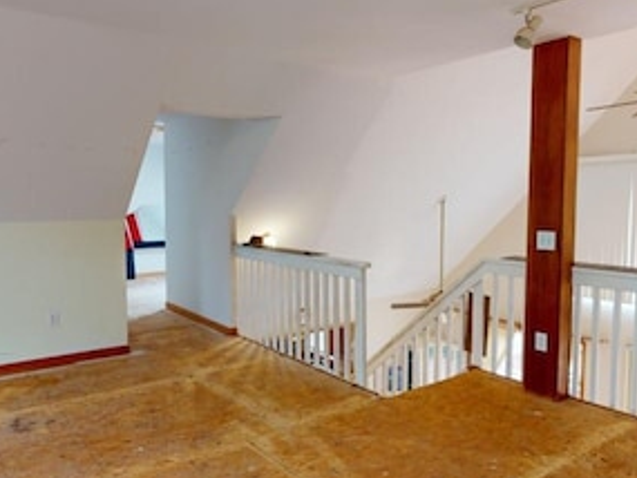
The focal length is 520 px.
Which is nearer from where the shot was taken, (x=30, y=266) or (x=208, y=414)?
(x=208, y=414)

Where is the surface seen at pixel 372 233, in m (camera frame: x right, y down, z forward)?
(0.64, -0.07, 6.53)

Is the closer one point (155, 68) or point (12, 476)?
point (12, 476)

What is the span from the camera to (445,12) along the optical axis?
2.87 m

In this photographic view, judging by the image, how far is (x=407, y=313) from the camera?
8.15 m

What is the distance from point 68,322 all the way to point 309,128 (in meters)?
2.58

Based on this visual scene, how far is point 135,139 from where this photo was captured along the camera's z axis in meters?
3.76

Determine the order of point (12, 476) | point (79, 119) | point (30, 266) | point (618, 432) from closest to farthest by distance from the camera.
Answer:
point (12, 476)
point (618, 432)
point (79, 119)
point (30, 266)

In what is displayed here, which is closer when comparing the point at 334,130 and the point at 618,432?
the point at 618,432

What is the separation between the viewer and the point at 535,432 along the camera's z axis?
9.39 ft

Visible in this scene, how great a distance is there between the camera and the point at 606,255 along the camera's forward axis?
24.0ft

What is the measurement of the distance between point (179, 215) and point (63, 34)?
306 cm

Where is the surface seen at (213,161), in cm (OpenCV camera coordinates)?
(-104, -75, 504)

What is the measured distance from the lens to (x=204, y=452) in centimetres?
263

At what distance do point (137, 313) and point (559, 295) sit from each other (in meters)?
4.50

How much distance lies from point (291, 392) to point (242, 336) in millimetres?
1523

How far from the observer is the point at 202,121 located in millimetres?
5099

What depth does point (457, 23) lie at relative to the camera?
3054 mm

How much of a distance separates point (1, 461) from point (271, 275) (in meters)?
2.53

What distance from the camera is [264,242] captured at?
17.1 ft

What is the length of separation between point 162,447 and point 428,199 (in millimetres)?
4858

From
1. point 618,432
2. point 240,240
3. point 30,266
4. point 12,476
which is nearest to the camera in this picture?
point 12,476

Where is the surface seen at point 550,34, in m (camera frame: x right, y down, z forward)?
(1.36, -1.21, 3.14)
